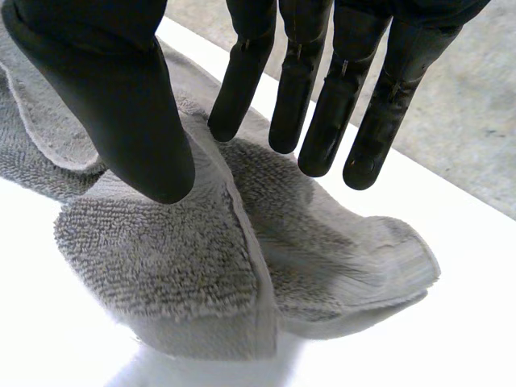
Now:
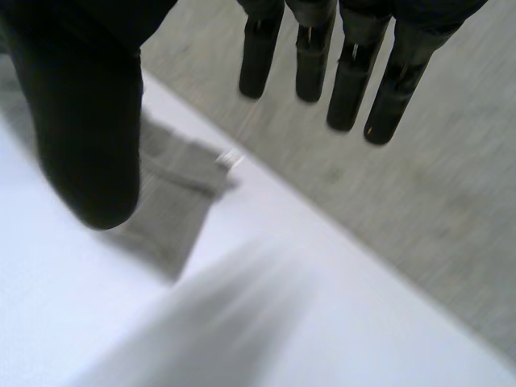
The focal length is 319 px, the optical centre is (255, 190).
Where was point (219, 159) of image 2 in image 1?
hidden
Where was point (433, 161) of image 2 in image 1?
[477, 63]
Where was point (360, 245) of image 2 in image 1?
[407, 157]
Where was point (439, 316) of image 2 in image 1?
[488, 211]
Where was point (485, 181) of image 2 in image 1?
out of view
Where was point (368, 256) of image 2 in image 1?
[416, 166]
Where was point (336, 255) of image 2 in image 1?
[387, 165]
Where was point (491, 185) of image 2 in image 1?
out of view
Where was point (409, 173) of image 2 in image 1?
[452, 79]
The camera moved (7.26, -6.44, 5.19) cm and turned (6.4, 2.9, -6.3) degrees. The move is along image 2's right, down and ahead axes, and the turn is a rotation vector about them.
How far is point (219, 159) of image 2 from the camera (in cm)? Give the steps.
In image 1: hidden, so can't triangulate
Depth ≈ 57.8 cm
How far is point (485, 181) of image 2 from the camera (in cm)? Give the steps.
In image 1: out of view, so can't triangulate
Depth ≈ 47.0 cm
